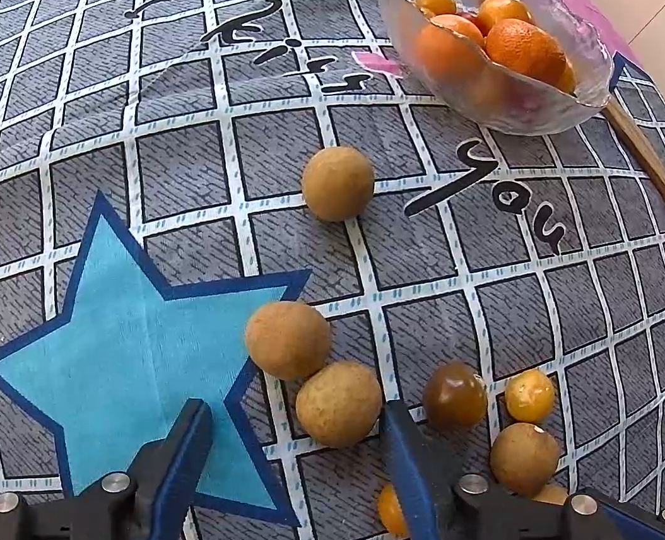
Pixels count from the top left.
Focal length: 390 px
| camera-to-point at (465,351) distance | 13.8 cm |
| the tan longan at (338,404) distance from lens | 10.6 cm |
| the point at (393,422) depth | 10.6 cm |
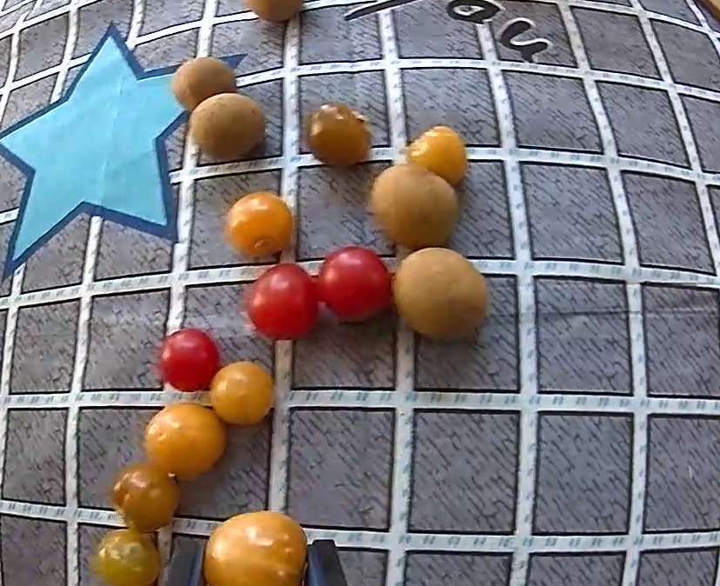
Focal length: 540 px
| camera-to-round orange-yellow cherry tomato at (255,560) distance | 9.9 cm |
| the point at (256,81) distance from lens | 20.7 cm |
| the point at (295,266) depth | 16.8 cm |
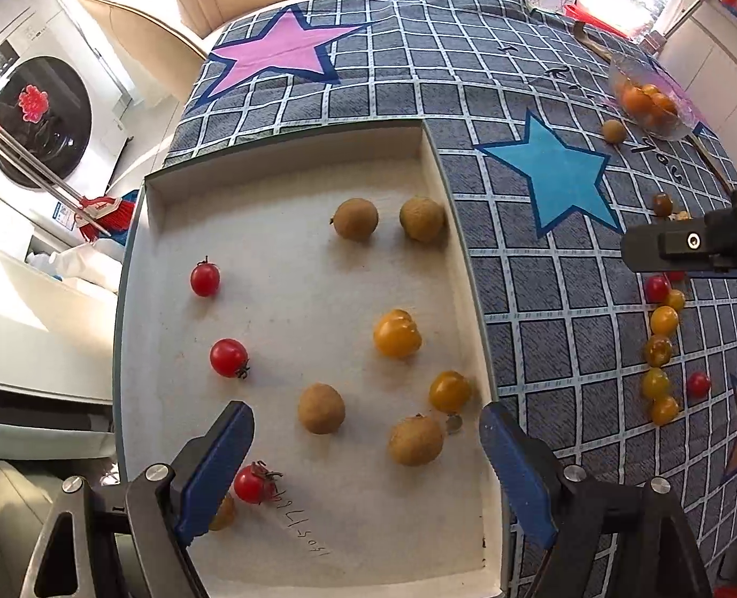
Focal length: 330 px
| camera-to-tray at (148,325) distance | 19.1 cm |
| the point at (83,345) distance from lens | 59.1 cm |
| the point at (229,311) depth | 19.5 cm |
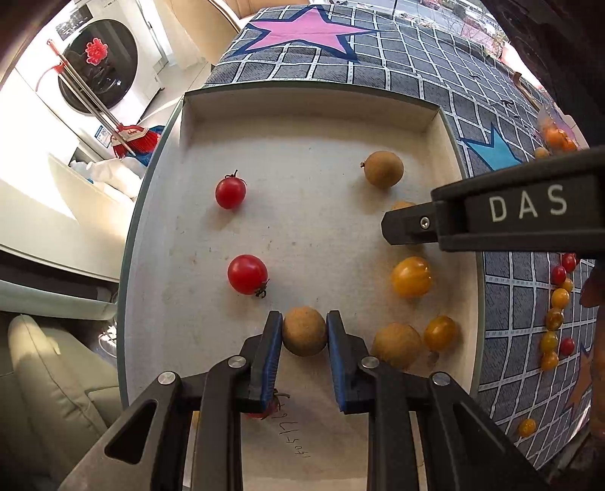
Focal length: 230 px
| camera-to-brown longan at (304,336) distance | 10.7 cm |
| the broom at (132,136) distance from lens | 61.5 cm |
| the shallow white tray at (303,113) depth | 16.7 cm |
